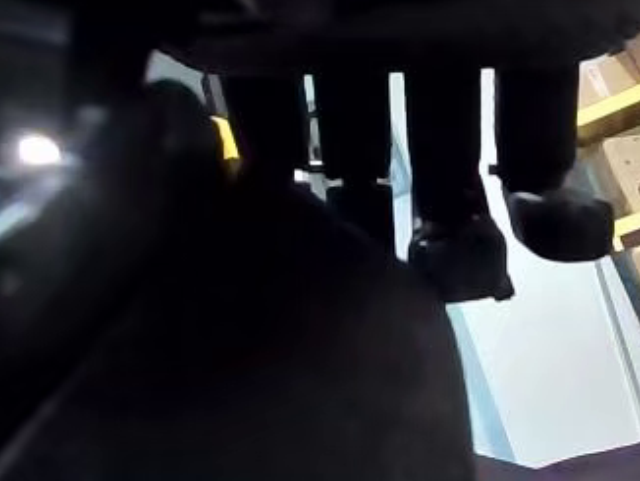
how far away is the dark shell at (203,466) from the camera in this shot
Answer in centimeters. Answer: 5.2 cm
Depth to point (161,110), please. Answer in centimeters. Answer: 6.8 cm
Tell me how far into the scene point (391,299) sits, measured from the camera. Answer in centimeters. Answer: 7.2 cm
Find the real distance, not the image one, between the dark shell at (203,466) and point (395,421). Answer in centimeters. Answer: 2.1 cm
